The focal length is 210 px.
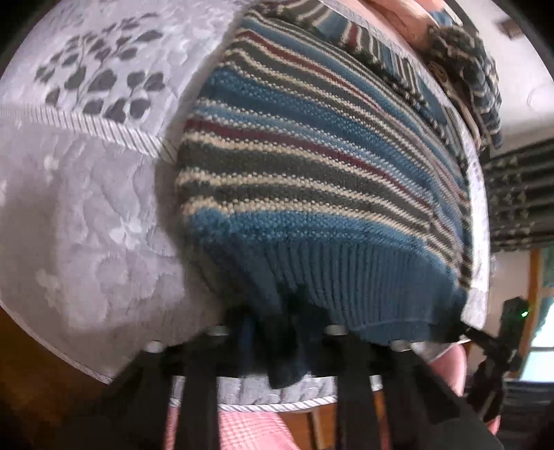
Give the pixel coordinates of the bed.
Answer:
[86,207]

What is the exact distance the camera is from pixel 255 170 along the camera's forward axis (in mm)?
132

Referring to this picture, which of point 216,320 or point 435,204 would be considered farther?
point 435,204

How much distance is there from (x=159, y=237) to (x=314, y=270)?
100 mm

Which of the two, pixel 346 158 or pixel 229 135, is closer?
pixel 229 135

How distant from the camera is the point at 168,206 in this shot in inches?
4.50

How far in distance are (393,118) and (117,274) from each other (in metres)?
0.325

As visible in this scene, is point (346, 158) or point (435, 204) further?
point (435, 204)

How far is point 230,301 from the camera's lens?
12.2 cm

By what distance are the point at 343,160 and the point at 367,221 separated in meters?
0.056

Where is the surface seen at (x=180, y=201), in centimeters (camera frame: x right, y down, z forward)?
(-5.4, -1.9, 11.2)

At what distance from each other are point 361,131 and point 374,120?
0.118 ft

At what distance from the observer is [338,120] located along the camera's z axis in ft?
0.555

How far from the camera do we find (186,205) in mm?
108

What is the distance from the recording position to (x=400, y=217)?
0.191 metres

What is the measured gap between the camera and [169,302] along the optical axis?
10.7cm

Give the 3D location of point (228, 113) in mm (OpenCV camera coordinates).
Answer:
(-33, -83, 125)

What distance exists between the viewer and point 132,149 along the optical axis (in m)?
0.107
